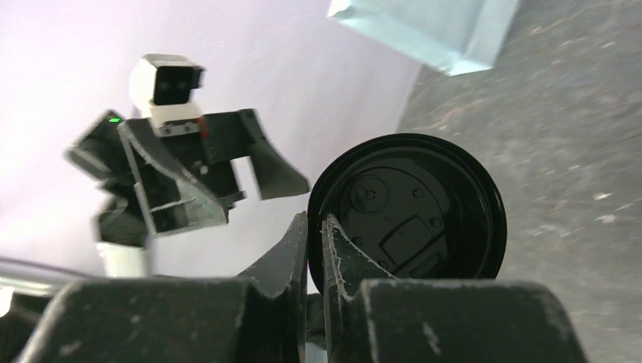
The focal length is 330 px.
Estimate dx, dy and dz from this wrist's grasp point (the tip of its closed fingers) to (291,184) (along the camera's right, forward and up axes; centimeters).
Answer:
(-2.6, 17.1, 1.5)

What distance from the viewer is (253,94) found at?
78.3cm

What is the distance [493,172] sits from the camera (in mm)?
472

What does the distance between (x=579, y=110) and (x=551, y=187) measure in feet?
0.313

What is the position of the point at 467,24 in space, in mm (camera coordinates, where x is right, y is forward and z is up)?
(231, 507, 247)

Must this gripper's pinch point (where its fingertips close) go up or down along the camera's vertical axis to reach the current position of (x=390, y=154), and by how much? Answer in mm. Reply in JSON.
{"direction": "up", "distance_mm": 30}

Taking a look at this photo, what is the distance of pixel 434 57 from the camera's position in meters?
0.586

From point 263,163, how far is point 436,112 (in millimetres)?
446

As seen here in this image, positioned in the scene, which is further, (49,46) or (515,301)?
(49,46)

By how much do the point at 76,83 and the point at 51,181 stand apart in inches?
9.24

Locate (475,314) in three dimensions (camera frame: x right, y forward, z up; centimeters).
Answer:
(1.5, 3.1, -1.3)

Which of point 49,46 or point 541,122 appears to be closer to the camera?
point 541,122

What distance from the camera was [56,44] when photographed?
2.210 ft

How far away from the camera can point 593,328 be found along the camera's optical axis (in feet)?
1.001

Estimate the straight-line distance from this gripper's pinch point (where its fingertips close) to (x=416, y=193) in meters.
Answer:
0.050

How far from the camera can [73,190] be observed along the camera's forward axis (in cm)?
76.4

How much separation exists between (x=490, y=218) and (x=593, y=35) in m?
0.399

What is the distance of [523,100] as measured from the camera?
45.9cm

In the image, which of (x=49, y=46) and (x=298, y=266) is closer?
(x=298, y=266)

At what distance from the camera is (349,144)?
0.869 meters

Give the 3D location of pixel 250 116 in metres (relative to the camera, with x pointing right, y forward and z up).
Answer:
(-0.076, 0.358, 0.073)

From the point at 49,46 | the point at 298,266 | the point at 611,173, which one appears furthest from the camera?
the point at 49,46

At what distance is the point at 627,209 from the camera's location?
308mm

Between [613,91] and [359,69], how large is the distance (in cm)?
54.9

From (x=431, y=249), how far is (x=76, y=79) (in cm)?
83.2

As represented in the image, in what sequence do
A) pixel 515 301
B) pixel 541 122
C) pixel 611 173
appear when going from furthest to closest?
pixel 541 122, pixel 611 173, pixel 515 301

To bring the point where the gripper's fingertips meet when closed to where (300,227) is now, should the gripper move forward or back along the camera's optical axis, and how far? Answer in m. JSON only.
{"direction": "back", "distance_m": 0.029}
